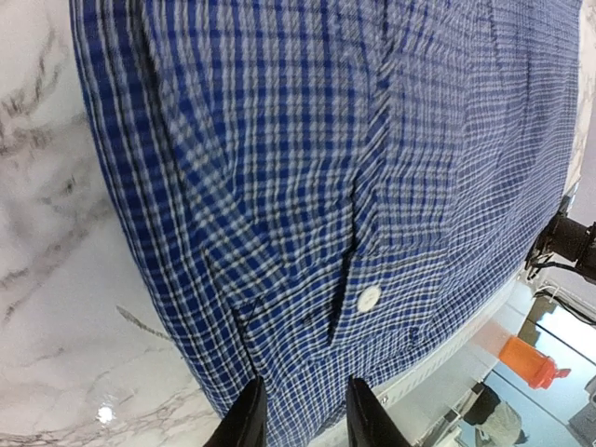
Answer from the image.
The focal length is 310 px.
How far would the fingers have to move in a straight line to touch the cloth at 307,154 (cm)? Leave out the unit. 7.7
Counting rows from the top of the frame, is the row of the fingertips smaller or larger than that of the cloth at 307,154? larger
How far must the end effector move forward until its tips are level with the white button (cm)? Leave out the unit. 4.5
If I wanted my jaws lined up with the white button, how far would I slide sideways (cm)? right 2.7
